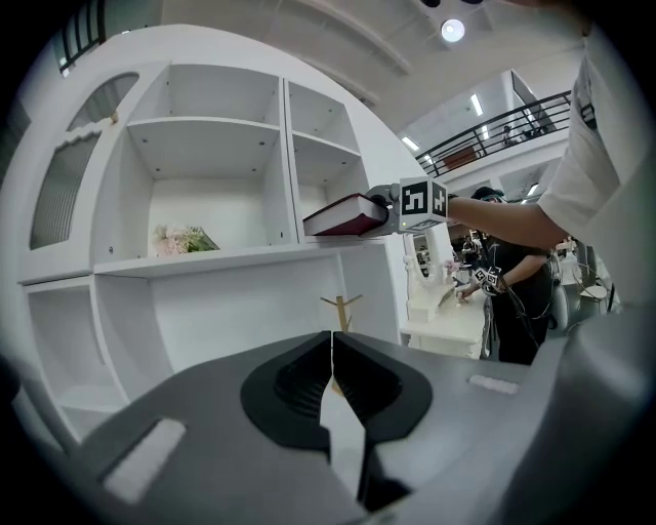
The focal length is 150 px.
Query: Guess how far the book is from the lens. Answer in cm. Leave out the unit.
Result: 29.1
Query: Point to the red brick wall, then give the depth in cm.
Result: Not in view
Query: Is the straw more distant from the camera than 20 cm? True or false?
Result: No straw in this image
